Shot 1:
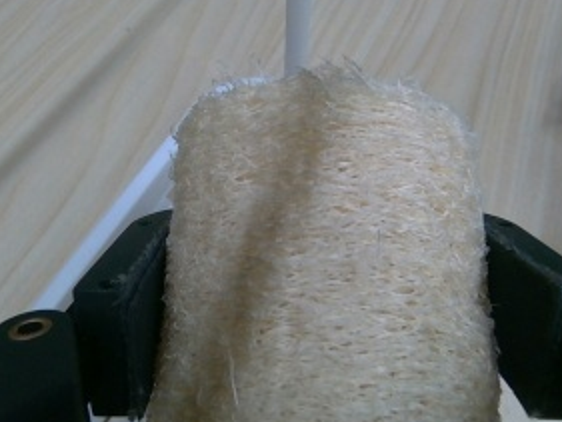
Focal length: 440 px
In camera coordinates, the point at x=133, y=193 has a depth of 15.8 cm.
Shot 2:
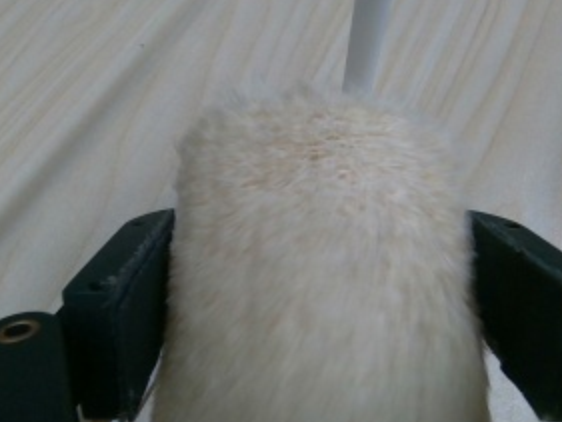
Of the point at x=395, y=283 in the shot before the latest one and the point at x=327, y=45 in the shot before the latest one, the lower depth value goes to the point at x=395, y=283 in the shot before the latest one.
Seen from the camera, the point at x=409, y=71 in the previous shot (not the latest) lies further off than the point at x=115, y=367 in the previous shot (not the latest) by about 13.8 cm.
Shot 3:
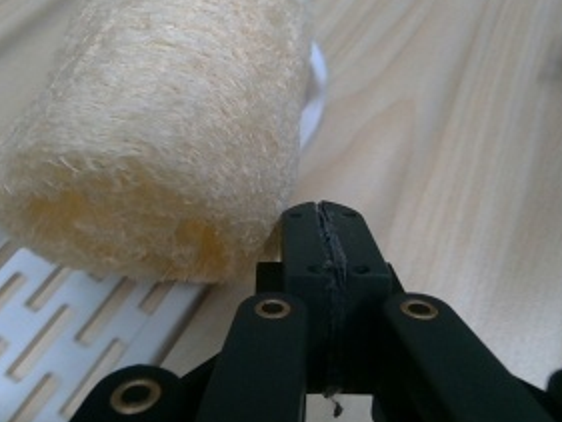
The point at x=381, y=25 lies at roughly 19.1 cm from the camera.
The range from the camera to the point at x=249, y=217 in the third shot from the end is 7.2 cm.
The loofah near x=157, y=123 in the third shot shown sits 8.7 cm from the camera.
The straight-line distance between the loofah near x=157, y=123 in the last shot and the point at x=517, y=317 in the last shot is 11.9 cm.
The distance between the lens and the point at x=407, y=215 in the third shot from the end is 7.0 cm.
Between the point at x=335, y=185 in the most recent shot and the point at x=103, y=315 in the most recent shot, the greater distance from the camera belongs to the point at x=335, y=185 in the most recent shot.
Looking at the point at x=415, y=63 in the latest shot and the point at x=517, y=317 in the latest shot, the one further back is the point at x=415, y=63 in the latest shot.
